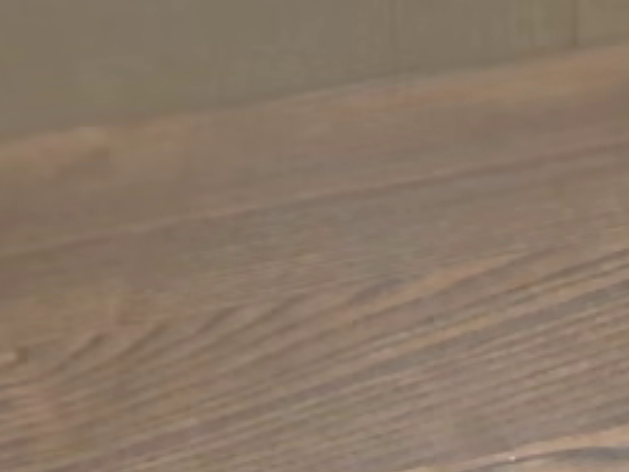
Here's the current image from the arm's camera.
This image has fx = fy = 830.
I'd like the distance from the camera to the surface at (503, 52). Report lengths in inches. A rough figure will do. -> Approximately 25 inches.
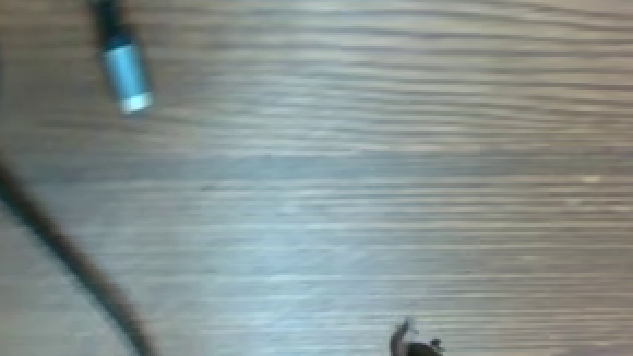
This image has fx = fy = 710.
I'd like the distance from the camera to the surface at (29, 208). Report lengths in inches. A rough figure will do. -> Approximately 10 inches.
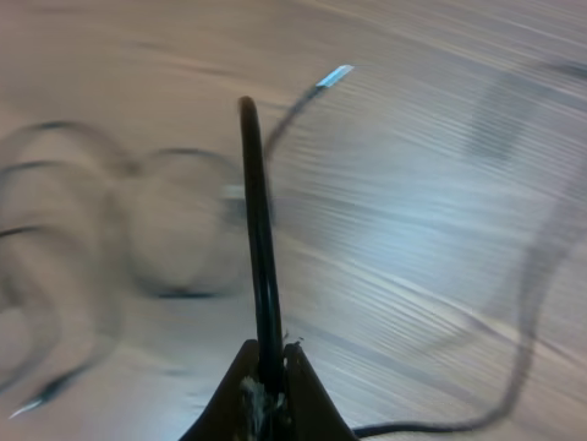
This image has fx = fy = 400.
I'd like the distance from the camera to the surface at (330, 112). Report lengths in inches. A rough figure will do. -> Approximately 15 inches.
